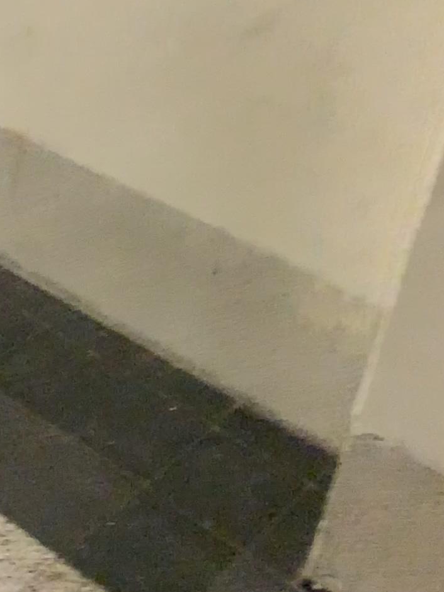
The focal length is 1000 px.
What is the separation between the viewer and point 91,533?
152 cm

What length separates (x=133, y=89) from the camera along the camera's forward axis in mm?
1684

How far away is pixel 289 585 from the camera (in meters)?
1.50

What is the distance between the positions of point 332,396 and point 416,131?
19.4 inches

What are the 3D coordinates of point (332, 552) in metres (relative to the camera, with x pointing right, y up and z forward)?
(0.16, -0.38, 1.48)

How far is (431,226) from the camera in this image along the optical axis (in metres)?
1.16

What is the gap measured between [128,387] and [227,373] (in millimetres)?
182

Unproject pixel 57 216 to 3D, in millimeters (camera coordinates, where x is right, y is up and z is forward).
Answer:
(-313, 151, 1909)

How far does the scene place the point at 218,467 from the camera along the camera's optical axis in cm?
168

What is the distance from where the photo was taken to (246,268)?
5.54 ft

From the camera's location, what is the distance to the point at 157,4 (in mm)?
1587

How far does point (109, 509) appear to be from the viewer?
1.57 m

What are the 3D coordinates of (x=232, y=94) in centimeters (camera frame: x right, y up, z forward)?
(2, 31, 157)

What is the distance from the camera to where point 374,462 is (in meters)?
1.36
